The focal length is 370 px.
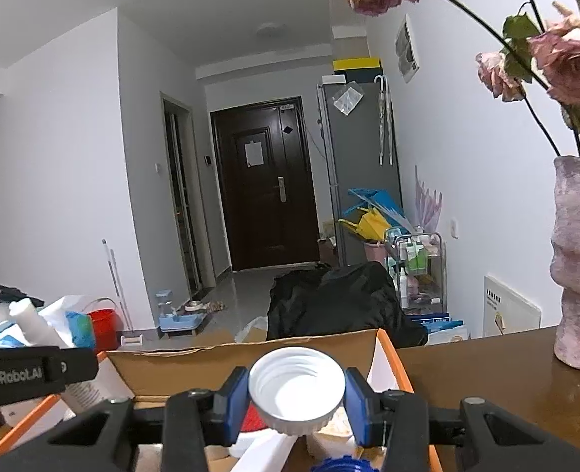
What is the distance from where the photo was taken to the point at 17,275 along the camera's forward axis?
2.63 meters

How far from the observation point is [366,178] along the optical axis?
9.246 feet

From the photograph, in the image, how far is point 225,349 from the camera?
37.8 cm

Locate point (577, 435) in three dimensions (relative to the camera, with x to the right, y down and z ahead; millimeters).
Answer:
(254, 163, 215)

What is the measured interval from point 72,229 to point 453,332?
8.829ft

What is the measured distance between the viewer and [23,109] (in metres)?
2.47

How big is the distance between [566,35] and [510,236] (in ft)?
3.38

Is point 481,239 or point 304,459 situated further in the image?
point 481,239

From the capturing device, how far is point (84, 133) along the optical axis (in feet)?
8.08

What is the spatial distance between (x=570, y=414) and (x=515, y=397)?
0.07 m

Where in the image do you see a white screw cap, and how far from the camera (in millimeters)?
(296,397), 128 millimeters

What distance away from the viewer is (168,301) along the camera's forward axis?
2.75 m

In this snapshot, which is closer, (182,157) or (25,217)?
(25,217)

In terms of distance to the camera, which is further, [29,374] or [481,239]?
[481,239]

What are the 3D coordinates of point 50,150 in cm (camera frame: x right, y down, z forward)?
(-191.5, -75.8, 249.3)

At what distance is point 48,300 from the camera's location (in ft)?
8.64

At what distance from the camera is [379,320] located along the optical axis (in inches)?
52.66

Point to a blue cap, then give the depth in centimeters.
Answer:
(343, 467), 22.5 centimeters

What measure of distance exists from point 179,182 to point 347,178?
1741mm
